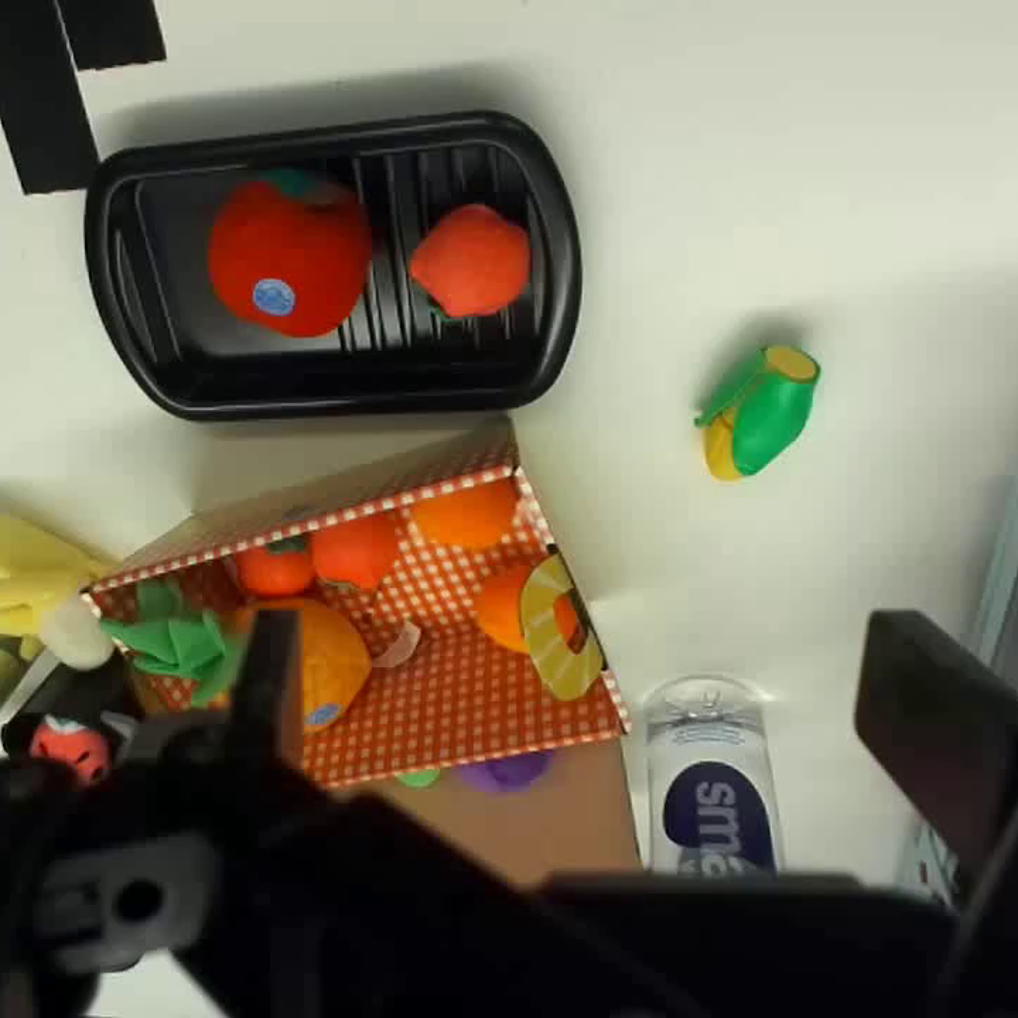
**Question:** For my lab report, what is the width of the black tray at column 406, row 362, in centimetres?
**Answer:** 14.8

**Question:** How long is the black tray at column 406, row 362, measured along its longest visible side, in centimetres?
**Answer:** 26.1

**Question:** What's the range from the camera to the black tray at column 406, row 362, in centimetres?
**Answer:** 57.3

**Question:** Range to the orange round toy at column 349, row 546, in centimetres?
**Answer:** 58.0

